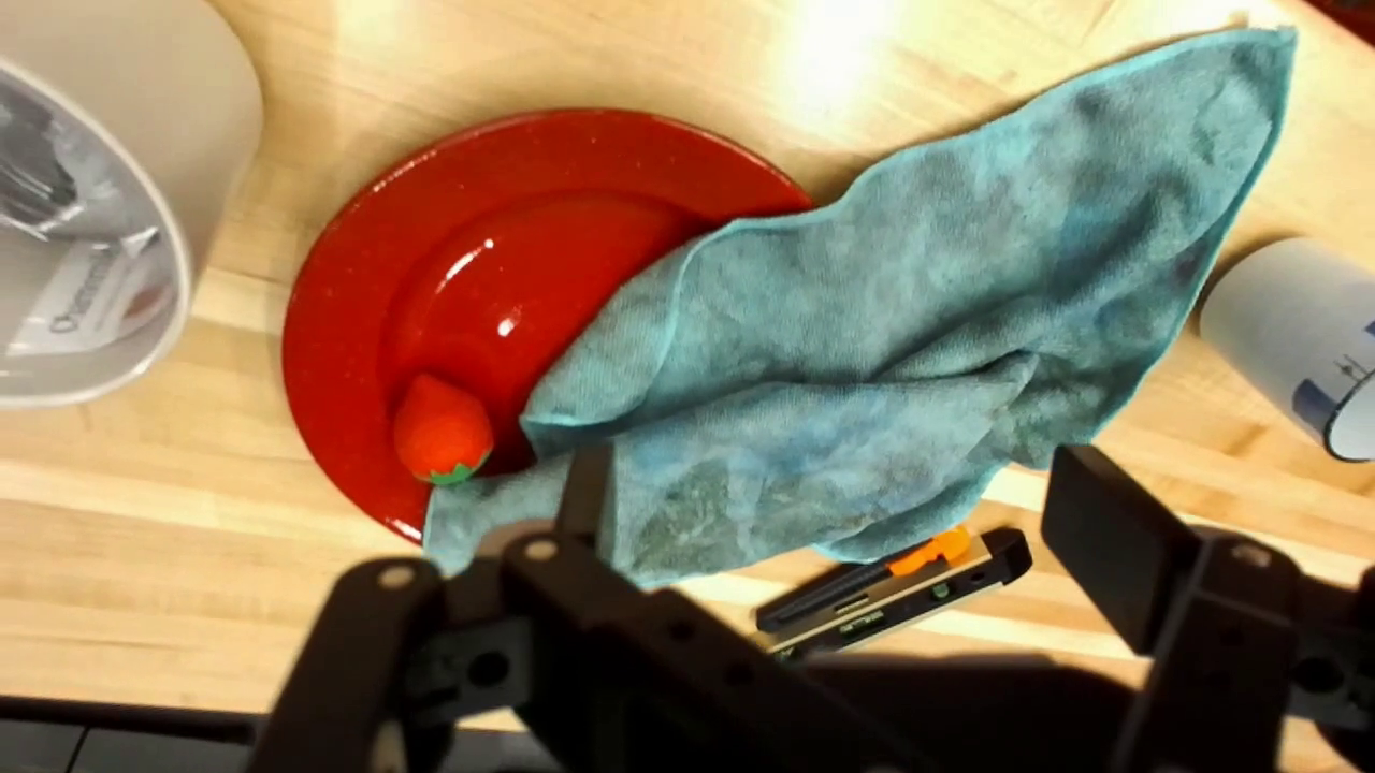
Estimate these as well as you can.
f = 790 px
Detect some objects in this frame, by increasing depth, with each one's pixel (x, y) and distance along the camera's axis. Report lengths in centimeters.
1. white container: [168, 97]; 20.6 cm
2. clear plastic packet: [84, 266]; 24.6 cm
3. red plate: [475, 261]; 33.1 cm
4. red toy strawberry: [443, 434]; 34.3 cm
5. teal cloth: [849, 378]; 36.4 cm
6. white container: [1296, 317]; 36.8 cm

